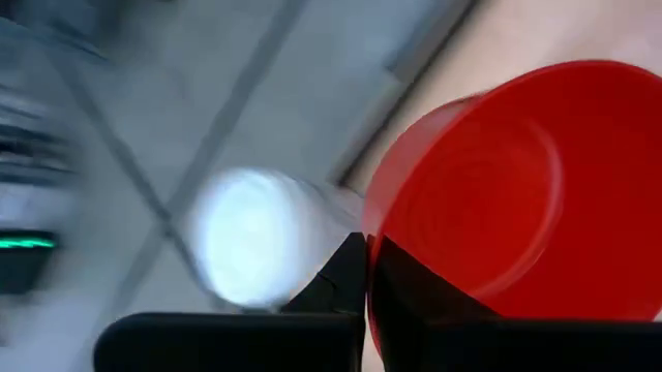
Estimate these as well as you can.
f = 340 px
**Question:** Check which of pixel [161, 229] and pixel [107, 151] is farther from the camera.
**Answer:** Pixel [107, 151]

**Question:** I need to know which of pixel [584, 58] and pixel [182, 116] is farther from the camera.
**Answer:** Pixel [182, 116]

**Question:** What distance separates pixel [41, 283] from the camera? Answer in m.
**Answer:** ~2.73 meters

